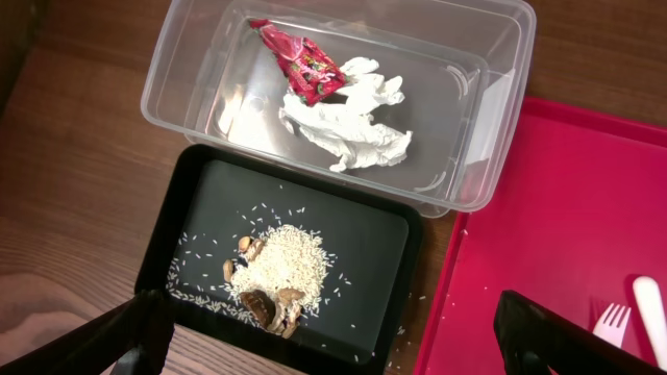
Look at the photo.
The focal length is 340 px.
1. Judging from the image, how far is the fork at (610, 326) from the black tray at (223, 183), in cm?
Roughly 43.2 cm.
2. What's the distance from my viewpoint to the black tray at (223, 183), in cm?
Approximately 39.3 cm.
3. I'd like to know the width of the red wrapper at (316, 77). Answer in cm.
Something like 4.5 cm.
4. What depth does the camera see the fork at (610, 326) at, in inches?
Somewhere near 13.1 in.
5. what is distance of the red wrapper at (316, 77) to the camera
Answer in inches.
14.3 in.
